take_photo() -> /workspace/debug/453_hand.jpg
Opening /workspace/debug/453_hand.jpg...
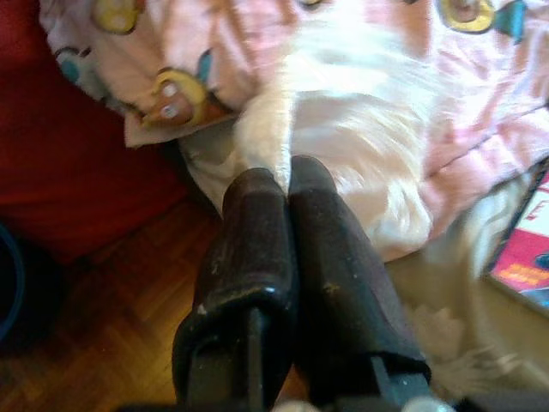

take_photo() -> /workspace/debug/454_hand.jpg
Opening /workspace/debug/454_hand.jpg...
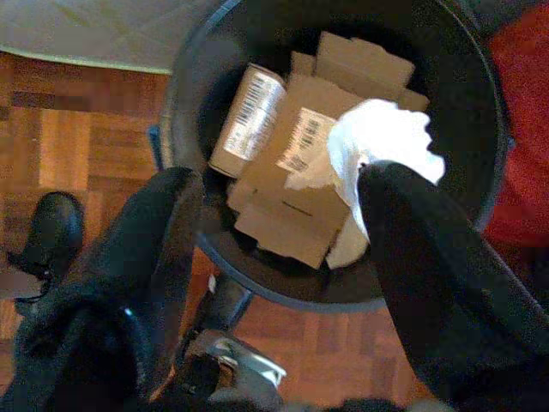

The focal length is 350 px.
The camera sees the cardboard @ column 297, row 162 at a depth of 37.5 centimetres.
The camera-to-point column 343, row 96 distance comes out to 36.3 centimetres.
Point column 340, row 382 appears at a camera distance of 61.3 centimetres.
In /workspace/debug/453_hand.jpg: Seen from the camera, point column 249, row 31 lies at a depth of 31.7 centimetres.
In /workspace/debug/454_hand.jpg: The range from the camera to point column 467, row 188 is 32.1 centimetres.
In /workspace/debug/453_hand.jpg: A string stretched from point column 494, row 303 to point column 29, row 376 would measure 95.4 centimetres.
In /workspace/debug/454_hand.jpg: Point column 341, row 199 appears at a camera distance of 36.8 centimetres.
